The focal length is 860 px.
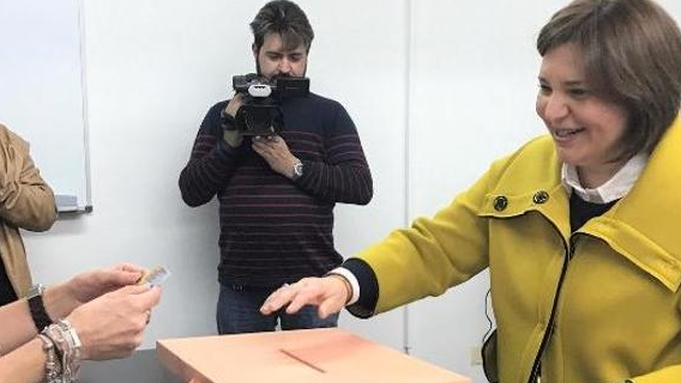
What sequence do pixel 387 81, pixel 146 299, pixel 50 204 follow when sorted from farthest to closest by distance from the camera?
pixel 387 81
pixel 50 204
pixel 146 299

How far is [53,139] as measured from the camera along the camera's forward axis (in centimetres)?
298

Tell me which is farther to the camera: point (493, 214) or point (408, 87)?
point (408, 87)

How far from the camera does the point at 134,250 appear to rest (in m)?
3.12

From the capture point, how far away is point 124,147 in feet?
10.1

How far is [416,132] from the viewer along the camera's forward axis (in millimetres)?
3550

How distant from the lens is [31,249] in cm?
297

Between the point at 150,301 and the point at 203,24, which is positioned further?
the point at 203,24

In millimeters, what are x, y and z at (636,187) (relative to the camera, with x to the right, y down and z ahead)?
(438, -6, 1262)

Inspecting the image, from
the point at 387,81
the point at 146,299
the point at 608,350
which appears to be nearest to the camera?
the point at 146,299

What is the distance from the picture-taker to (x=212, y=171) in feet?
9.14

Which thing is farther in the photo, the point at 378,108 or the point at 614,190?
the point at 378,108

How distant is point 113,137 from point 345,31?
98 centimetres

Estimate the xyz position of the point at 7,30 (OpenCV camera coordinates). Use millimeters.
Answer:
(-1111, -538, 2878)

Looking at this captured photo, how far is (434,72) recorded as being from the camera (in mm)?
3550

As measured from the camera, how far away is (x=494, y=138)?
372cm

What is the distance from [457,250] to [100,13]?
196cm

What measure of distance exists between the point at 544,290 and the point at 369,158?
2204 mm

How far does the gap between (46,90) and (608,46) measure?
221 cm

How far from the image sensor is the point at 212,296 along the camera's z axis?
324 centimetres

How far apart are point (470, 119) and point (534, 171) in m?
2.27

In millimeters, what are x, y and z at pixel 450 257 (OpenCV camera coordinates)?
(195, 119, 1519)

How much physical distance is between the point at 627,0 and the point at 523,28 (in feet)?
8.18
